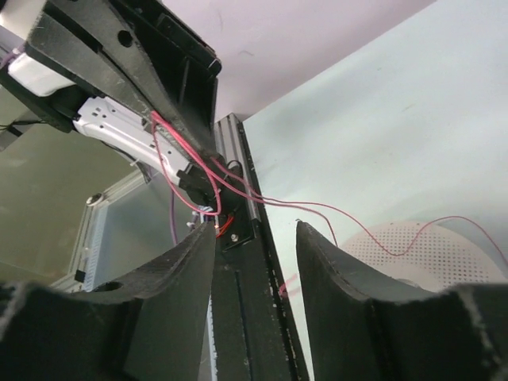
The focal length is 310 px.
For the fingertips to be even with the white perforated spool, the arm must advance 74 millimeters.
The horizontal offset in the image from the tool tip to the white perforated spool is 204 millimeters to the right.
